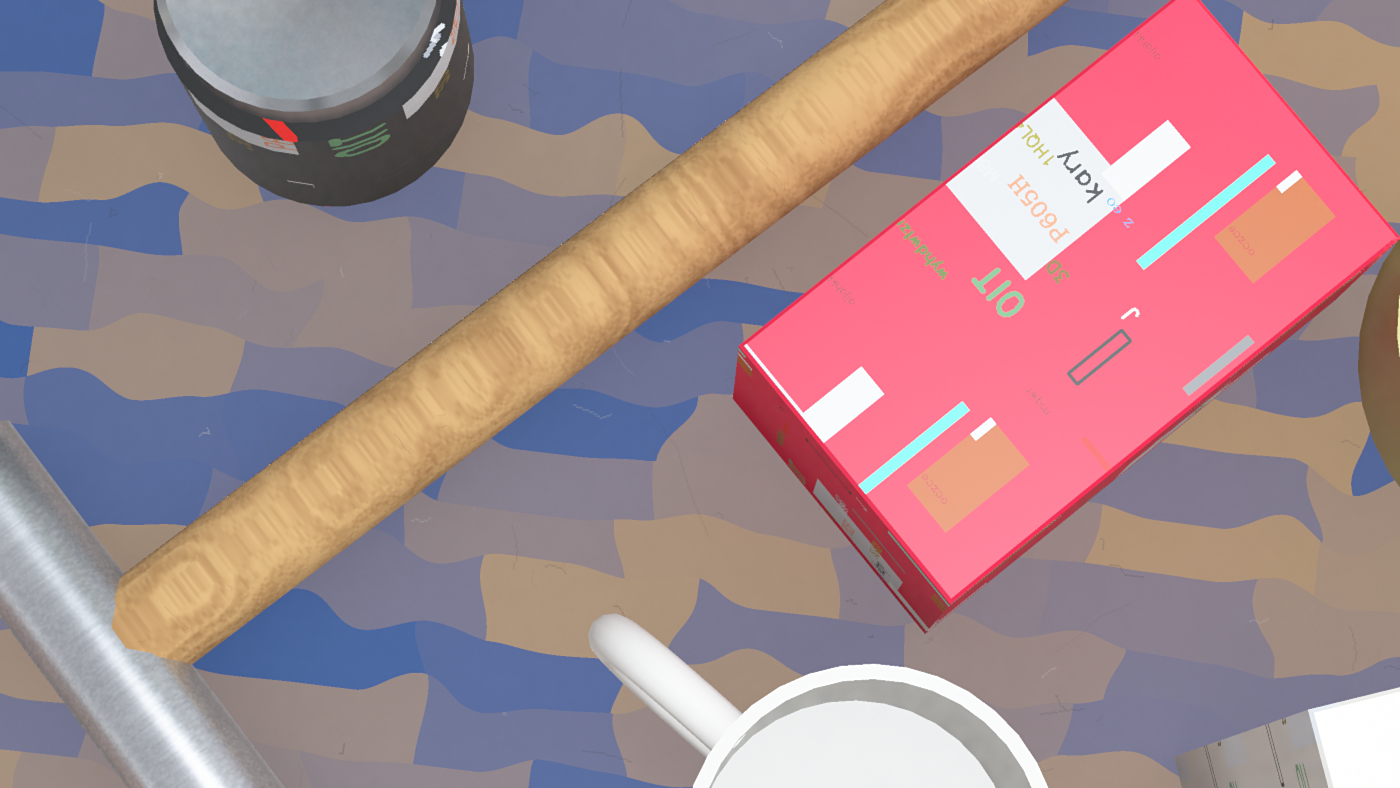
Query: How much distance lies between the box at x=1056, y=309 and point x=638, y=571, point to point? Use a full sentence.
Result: The distance separating the box at x=1056, y=309 and point x=638, y=571 is roughly 12.6 cm.
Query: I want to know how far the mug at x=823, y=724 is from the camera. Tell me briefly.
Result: The camera depth at the mug at x=823, y=724 is 85.9 cm.
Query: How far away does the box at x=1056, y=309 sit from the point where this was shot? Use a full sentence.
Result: The box at x=1056, y=309 appears at a camera distance of 79.4 cm.
